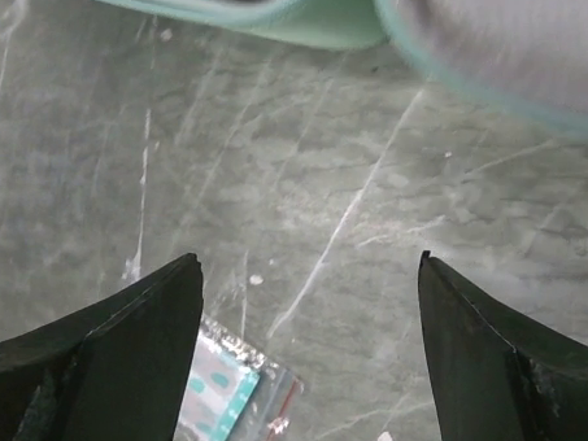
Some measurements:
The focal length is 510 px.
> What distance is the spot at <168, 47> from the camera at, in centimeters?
The camera is 28.1 cm from the spot at <168, 47>.
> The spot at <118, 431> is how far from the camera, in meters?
Around 0.094 m.
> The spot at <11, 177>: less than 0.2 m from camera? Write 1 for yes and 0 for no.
0
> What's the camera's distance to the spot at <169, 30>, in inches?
The depth is 10.9 in.
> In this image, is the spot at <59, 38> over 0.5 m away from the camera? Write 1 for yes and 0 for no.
0
